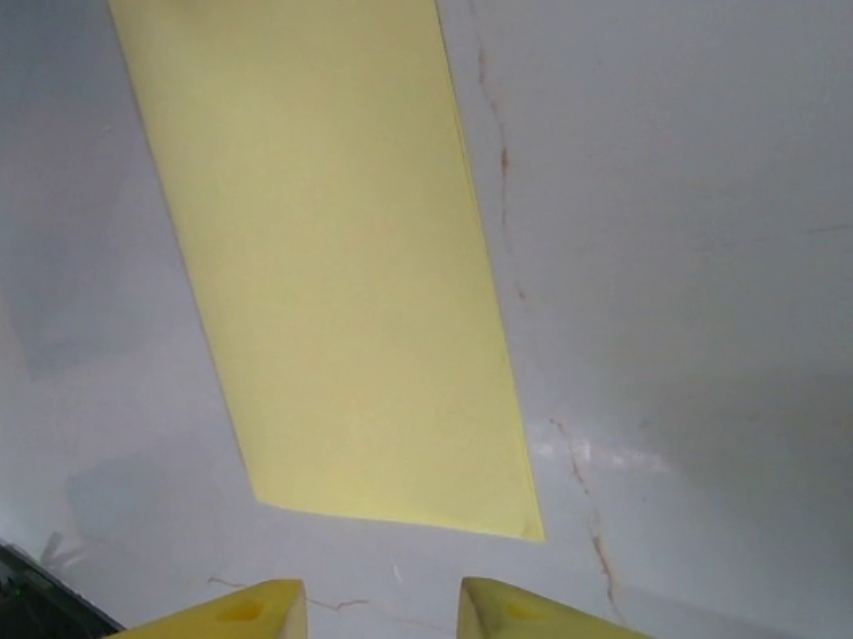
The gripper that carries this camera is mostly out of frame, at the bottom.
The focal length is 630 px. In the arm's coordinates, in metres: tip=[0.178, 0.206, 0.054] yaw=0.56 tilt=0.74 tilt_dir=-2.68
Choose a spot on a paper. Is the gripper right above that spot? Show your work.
Paper: pixel (301, 119)
Where the gripper would land: (536, 490)
Gap right in the picture ≈ -0.064 m
Gap up in the picture ≈ 0.068 m
Picture right, in the arm's axes = (cos(yaw), sin(yaw)) = (cos(0.56), sin(0.56)) = (0.847, 0.531)
Picture up, in the arm's axes = (-sin(yaw), cos(yaw)) = (-0.531, 0.847)
Move = gap right × picture right + gap up × picture up = -0.064 × (0.847, 0.531) + 0.068 × (-0.531, 0.847) = (-0.090, 0.024) m
Goal = tip + move = (0.178, 0.206) + (-0.090, 0.024) = (0.088, 0.230) m
Length of the move = √((-0.090)² + 0.024²) = 0.093 m
Lined up (within 0.02 m)? 0.093 ≥ 0.02, so no
